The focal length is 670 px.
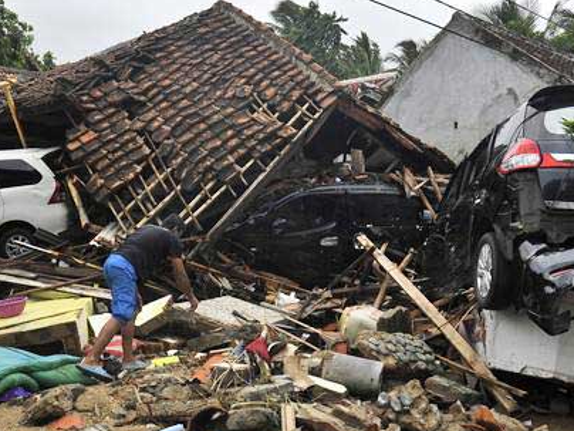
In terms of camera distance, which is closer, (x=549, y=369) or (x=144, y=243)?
(x=549, y=369)

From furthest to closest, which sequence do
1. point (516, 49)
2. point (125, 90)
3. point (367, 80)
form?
point (367, 80), point (516, 49), point (125, 90)

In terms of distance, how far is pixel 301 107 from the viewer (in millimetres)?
11772

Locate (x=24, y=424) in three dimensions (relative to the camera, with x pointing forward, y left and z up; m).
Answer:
(4.91, 1.90, -1.52)

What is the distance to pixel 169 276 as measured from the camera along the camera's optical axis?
960 cm

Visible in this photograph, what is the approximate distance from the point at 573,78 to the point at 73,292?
12.3 meters

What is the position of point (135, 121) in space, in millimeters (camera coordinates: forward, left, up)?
(11597, 2620, 1627)

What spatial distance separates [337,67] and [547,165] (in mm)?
32433

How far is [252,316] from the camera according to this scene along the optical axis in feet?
25.2

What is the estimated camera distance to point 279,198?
10.2 m

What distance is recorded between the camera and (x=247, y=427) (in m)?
4.40

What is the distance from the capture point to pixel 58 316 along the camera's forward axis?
7243 millimetres

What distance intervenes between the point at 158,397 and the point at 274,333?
6.52ft

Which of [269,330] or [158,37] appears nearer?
[269,330]

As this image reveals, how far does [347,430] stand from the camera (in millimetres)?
4707

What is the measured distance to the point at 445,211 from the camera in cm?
793

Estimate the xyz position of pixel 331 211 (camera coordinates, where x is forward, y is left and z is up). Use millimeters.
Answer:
(9797, -661, 64)

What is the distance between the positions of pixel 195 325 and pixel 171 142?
4.47 metres

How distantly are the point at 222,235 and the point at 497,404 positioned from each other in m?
5.34

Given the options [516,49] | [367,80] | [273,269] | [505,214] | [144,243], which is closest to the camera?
[505,214]

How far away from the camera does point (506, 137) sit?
573cm

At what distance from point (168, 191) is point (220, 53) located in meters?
4.69

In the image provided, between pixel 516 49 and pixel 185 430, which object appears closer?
pixel 185 430
